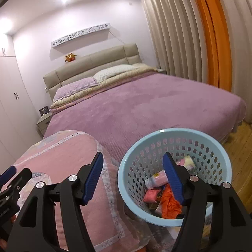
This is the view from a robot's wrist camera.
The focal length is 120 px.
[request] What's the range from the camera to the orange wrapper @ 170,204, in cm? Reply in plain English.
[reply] Around 25.1 cm.
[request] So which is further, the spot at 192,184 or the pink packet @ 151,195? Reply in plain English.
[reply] The pink packet @ 151,195 is further.
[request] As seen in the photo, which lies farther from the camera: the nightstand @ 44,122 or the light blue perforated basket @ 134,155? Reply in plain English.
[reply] The nightstand, it's more distant.
